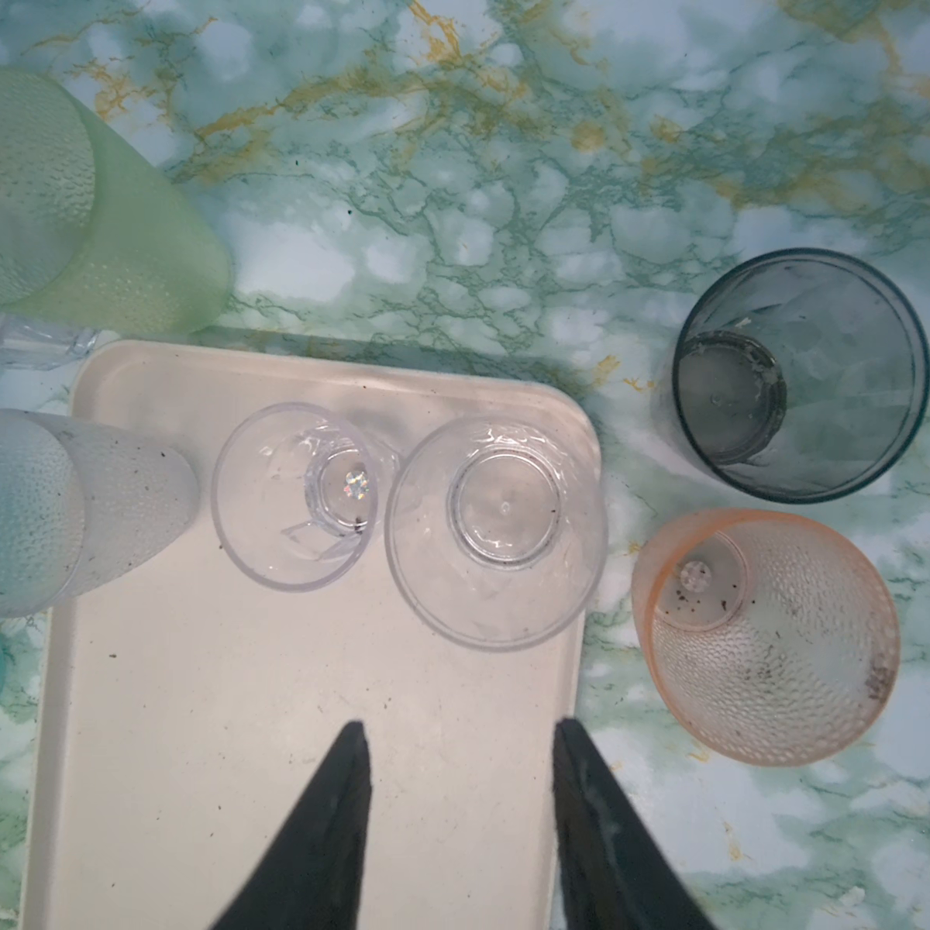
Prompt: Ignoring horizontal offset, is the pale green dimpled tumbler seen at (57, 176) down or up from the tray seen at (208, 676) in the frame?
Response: up

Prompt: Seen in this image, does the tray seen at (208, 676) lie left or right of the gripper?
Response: left

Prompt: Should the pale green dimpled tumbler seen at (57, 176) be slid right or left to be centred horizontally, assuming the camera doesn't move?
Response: right

